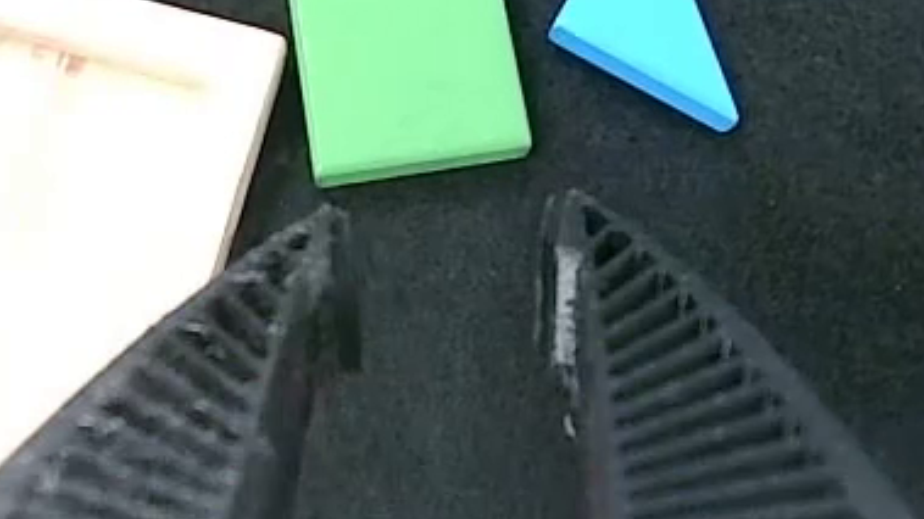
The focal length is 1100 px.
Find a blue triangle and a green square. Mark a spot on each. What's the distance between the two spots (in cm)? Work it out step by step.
Blue triangle: at (630, 18), depth ≈ 18.5 cm
Green square: at (405, 64), depth ≈ 18.0 cm
Offset across the image ≈ 3.8 cm
Depth offset = 18.5 - 18.0 = 0.5 cm
Straight-line distance = sqrt(offset across the image^2 + depth offset^2) = sqrt(3.8^2 + 0.5^2) = 3.8 cm
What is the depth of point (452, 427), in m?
0.172
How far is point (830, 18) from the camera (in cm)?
19.6
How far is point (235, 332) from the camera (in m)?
0.108
